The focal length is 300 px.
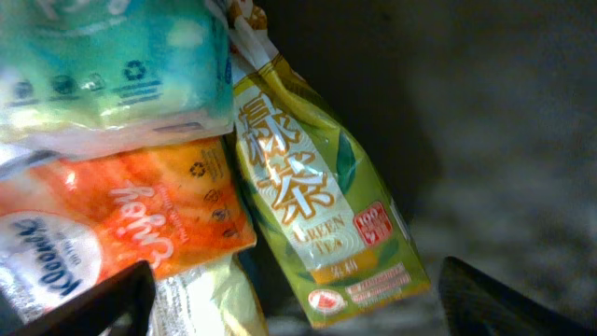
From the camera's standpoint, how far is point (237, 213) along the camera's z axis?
12.2 centimetres

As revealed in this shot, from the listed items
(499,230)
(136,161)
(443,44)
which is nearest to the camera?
(136,161)

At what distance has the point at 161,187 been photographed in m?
0.11

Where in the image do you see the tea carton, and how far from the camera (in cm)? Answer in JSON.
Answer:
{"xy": [321, 215], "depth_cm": 11.4}

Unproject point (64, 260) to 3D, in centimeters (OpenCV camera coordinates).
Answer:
(-9.4, 3.7, 11.9)

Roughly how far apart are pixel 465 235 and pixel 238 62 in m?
0.14

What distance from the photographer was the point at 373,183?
0.369 ft

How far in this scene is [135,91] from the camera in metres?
0.08

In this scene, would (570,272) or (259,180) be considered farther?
(570,272)

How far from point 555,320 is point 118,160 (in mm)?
132

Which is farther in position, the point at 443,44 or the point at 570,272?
the point at 570,272

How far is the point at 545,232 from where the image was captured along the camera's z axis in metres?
0.15

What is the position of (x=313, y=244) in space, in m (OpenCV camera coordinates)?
(0.005, 0.029, 0.116)

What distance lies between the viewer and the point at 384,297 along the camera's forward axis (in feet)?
0.40

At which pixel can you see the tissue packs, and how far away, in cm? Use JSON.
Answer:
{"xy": [121, 219], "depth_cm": 11.6}

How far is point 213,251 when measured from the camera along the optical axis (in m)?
0.12

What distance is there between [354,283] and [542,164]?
106 mm

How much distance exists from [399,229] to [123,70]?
0.346 feet

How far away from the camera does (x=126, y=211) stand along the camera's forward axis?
11.5cm
